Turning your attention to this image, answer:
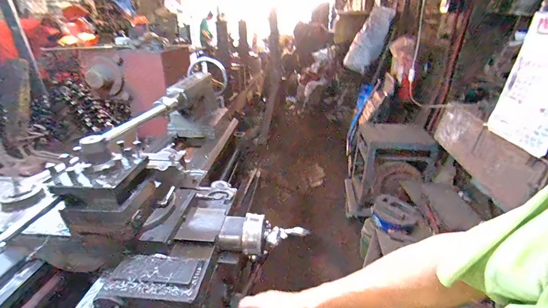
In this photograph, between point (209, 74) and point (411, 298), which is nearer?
point (411, 298)

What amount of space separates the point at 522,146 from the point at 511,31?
1.958 ft

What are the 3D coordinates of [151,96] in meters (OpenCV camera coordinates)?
(-0.731, -0.340, 1.622)

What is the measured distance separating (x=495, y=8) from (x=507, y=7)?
1.47 inches

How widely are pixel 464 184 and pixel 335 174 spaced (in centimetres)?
103.1

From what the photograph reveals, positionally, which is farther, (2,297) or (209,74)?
(209,74)

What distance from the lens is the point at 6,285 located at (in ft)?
1.940

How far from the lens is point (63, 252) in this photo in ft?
2.103

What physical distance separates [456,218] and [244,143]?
6.675ft

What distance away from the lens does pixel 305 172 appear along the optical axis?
254.7cm

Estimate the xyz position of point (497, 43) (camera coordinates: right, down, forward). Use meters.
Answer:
(1.040, -0.516, 1.273)

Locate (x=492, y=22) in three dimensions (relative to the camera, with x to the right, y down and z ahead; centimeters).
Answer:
(94.8, -57.2, 118.7)

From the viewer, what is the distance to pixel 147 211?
24.29 inches

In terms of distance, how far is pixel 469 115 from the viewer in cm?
136.1

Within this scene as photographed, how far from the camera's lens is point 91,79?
145.6cm

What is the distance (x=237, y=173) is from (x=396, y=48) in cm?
170.0

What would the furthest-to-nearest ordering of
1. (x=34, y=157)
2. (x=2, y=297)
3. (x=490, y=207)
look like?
1. (x=34, y=157)
2. (x=490, y=207)
3. (x=2, y=297)

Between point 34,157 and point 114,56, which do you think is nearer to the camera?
point 114,56

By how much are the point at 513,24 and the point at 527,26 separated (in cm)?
6.2

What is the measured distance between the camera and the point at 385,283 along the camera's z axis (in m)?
0.384

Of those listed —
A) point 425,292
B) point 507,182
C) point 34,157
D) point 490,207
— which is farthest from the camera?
point 34,157

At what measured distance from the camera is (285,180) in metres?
2.433

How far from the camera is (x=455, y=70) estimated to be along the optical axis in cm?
166.6
